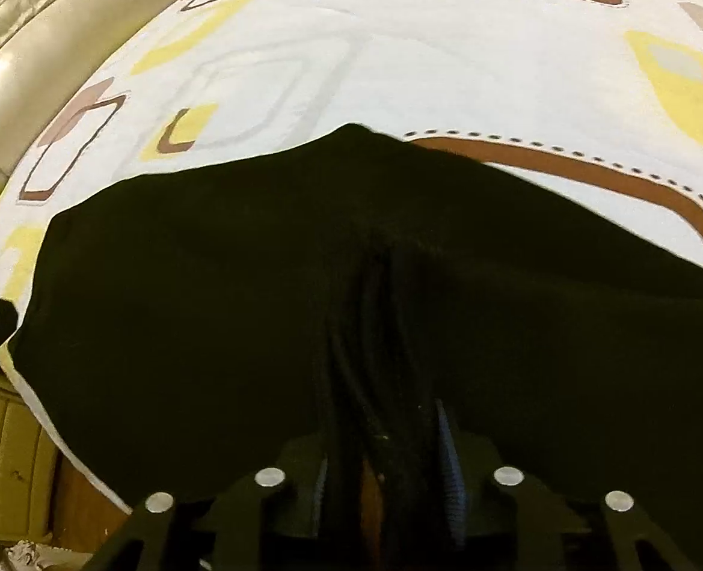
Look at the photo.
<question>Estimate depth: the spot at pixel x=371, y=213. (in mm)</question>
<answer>The spot at pixel x=371, y=213 lies at roughly 179mm from the camera.</answer>
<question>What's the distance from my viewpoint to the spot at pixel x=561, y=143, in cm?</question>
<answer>Measured from the camera, the spot at pixel x=561, y=143 is 19.6cm away.</answer>
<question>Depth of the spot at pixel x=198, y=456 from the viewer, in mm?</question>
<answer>The spot at pixel x=198, y=456 appears at a camera distance of 149mm.</answer>
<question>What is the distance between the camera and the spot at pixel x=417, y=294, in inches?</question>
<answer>The estimated depth of the spot at pixel x=417, y=294 from the camera is 5.8in.</answer>
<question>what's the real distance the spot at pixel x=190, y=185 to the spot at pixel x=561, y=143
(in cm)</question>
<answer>The segment joining the spot at pixel x=190, y=185 and the spot at pixel x=561, y=143 has a length of 24.7cm.</answer>
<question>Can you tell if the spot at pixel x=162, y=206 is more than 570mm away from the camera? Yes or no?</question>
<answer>No</answer>
